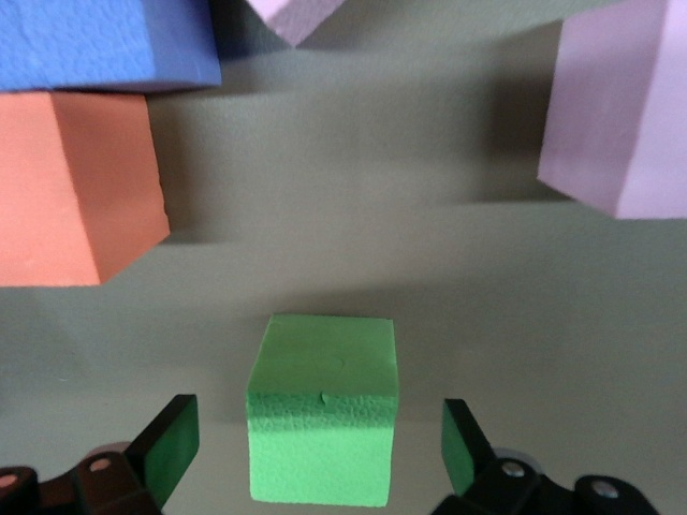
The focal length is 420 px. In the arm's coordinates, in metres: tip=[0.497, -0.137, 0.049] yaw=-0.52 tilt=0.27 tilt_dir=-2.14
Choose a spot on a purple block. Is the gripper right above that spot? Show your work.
Purple block: pixel (616, 107)
Where the gripper would land: (320, 419)
Gap right in the image: about 0.097 m
Gap up in the image: about 0.114 m
Image right, in the arm's axes = (cos(yaw), sin(yaw)) = (cos(-0.52), sin(-0.52)) = (0.868, -0.497)
Image up, in the arm's axes = (-sin(yaw), cos(yaw)) = (0.497, 0.868)
Move = gap right * image right + gap up * image up = 0.097 * (0.868, -0.497) + 0.114 * (0.497, 0.868) = (0.141, 0.051) m
Goal = tip + move = (0.497, -0.137) + (0.141, 0.051) = (0.638, -0.086) m
Length of the move = sqrt(0.141^2 + 0.051^2) = 0.150 m
Lined up (within 0.02 m)? 0.150 >= 0.02, so no
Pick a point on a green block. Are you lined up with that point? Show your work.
Green block: pixel (322, 420)
Where the gripper would land: (320, 419)
Gap right in the image: about 0.001 m
Gap up in the image: about 0.003 m
Image right, in the arm's axes = (cos(yaw), sin(yaw)) = (cos(-0.52), sin(-0.52)) = (0.868, -0.497)
Image up, in the arm's axes = (-sin(yaw), cos(yaw)) = (0.497, 0.868)
Move = gap right * image right + gap up * image up = 0.001 * (0.868, -0.497) + 0.003 * (0.497, 0.868) = (0.002, 0.002) m
Goal = tip + move = (0.497, -0.137) + (0.002, 0.002) = (0.499, -0.135) m
Length of the move = sqrt(0.002^2 + 0.002^2) = 0.003 m
Lined up (within 0.02 m)? 0.003 < 0.02, so yes
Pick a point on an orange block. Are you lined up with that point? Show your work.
Orange block: pixel (74, 188)
Where the gripper would land: (320, 419)
Gap right in the image: about -0.073 m
Gap up in the image: about 0.094 m
Image right, in the arm's axes = (cos(yaw), sin(yaw)) = (cos(-0.52), sin(-0.52)) = (0.868, -0.497)
Image up, in the arm's axes = (-sin(yaw), cos(yaw)) = (0.497, 0.868)
Move = gap right * image right + gap up * image up = -0.073 * (0.868, -0.497) + 0.094 * (0.497, 0.868) = (-0.017, 0.118) m
Goal = tip + move = (0.497, -0.137) + (-0.017, 0.118) = (0.480, -0.019) m
Length of the move = sqrt((-0.017)^2 + 0.118^2) = 0.119 m
Lined up (within 0.02 m)? 0.119 >= 0.02, so no
